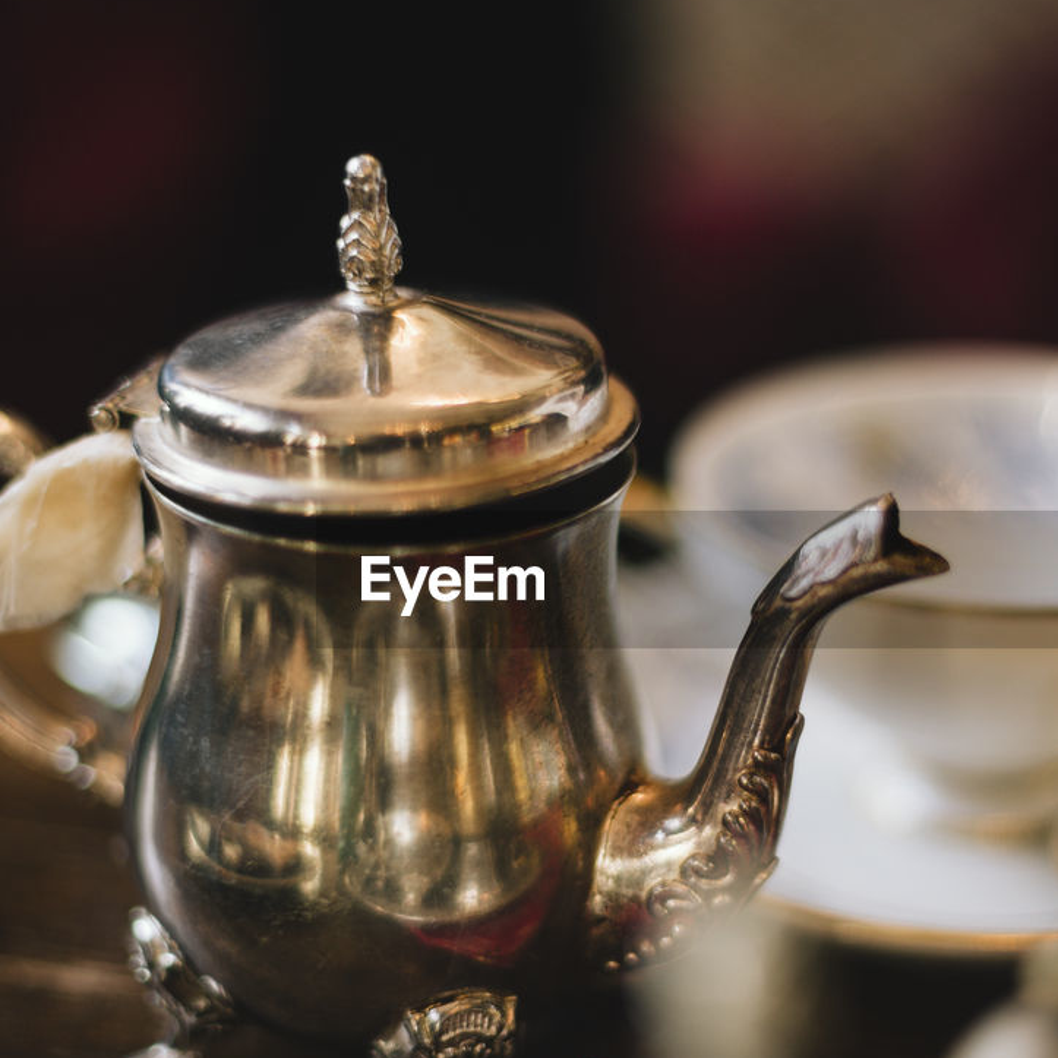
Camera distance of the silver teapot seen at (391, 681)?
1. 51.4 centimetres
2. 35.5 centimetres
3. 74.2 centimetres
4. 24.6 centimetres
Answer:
4
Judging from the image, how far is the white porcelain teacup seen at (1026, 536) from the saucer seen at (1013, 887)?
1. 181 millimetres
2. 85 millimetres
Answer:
2
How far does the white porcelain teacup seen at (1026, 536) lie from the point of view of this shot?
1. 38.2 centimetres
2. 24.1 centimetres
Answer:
1
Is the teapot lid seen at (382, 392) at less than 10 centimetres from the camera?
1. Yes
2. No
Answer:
2
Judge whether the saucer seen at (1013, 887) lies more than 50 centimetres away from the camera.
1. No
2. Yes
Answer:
1
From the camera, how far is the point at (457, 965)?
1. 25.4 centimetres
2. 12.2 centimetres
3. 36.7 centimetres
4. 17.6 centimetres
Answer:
1
